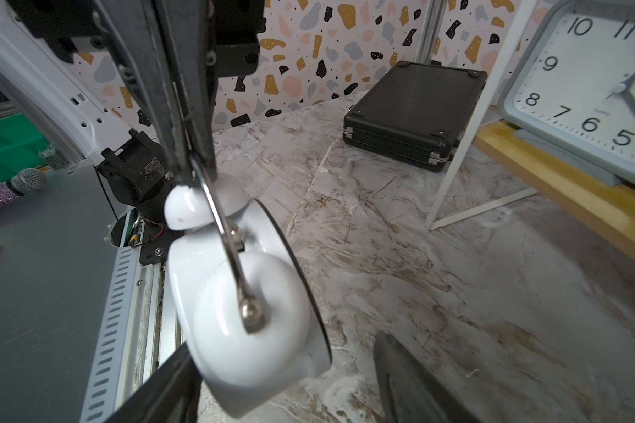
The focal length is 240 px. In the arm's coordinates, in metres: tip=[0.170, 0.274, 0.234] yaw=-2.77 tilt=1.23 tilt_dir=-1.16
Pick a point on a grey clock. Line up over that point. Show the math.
Grey clock: at (568, 98)
Going straight down, the gripper lands at: (312, 414)
Offset right in the image ≈ 0.246 m
Offset up in the image ≈ 0.187 m
Image right, in the arm's axes = (cos(yaw), sin(yaw)) = (cos(-2.77), sin(-2.77)) = (-0.932, -0.363)
Image up, in the arm's axes = (-sin(yaw), cos(yaw)) = (0.363, -0.932)
Move = offset right · image right + offset up · image up = 0.246 · (-0.932, -0.363) + 0.187 · (0.363, -0.932) = (-0.161, -0.264) m
New position = tip + move = (0.170, 0.274) + (-0.161, -0.264) = (0.009, 0.010) m
Length of the move = √((-0.161)² + (-0.264)²) = 0.309 m
Already lined up (within 0.02 m)? 0.309 ≥ 0.02, so no
